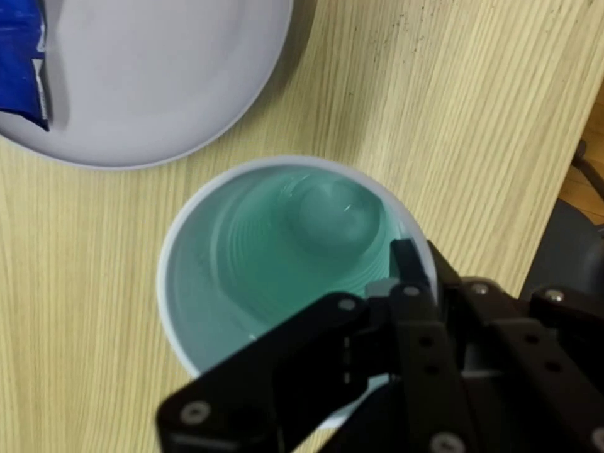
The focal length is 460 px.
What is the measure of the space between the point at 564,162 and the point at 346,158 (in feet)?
0.53

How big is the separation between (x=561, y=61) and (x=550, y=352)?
286 millimetres

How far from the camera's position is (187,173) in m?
0.35

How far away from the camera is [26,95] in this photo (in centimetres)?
31.3

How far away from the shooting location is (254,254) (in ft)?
0.72

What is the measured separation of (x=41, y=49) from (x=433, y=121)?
10.69 inches

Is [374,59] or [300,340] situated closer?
[300,340]

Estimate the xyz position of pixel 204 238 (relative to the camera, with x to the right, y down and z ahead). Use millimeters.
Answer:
(-38, 5, 184)

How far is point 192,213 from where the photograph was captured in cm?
16.3

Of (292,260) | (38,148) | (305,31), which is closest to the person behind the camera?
(292,260)

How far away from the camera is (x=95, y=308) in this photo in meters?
0.40

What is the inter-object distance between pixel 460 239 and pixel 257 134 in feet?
0.58

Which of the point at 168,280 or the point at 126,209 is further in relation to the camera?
the point at 126,209

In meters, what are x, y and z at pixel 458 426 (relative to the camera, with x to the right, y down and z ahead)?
(0.025, 0.032, 0.071)

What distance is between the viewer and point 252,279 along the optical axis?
0.21m

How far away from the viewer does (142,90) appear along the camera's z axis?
0.33 m

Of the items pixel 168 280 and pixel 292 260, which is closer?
pixel 168 280

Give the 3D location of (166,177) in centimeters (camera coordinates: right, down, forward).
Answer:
(-10.1, -3.7, 35.3)

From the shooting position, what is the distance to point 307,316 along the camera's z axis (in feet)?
0.37

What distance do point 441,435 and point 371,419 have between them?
17mm

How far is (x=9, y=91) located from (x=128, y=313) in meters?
0.19

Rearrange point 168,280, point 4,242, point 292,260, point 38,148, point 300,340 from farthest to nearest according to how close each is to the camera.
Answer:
1. point 4,242
2. point 38,148
3. point 292,260
4. point 168,280
5. point 300,340

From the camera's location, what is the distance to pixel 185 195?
1.173ft
